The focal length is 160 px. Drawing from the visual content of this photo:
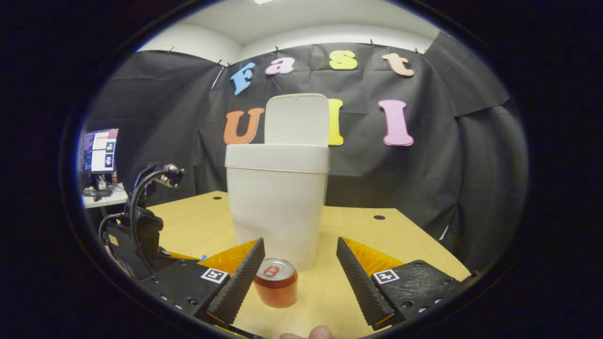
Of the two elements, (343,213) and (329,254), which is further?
(343,213)

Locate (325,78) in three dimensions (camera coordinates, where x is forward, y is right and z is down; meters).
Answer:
(0.742, 0.134, -0.676)

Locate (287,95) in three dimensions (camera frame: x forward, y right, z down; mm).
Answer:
(399, -51, -276)

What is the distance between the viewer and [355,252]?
0.106 meters

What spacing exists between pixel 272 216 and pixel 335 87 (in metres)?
0.858

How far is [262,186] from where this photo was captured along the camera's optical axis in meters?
0.239

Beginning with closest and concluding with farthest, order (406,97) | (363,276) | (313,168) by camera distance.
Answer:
(363,276) → (313,168) → (406,97)

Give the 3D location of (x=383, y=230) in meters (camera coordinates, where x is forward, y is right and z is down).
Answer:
(0.439, 0.282, 0.225)

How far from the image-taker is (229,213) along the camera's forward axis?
56.1cm

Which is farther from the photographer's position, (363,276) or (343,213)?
(343,213)

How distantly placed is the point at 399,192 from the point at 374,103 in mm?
557

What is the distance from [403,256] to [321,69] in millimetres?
1143

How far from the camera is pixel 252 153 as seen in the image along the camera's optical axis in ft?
0.774

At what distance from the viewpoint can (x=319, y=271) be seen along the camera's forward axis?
0.880 feet

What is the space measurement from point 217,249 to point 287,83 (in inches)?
41.49

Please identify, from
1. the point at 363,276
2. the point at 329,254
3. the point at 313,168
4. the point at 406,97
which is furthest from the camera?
the point at 406,97

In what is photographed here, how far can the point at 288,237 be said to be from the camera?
0.816 feet

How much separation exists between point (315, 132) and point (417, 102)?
0.703m

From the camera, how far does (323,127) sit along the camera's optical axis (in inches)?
15.33

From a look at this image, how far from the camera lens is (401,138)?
61.1 centimetres

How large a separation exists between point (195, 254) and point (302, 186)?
354 mm

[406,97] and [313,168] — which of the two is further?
[406,97]

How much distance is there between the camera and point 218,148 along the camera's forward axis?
906mm
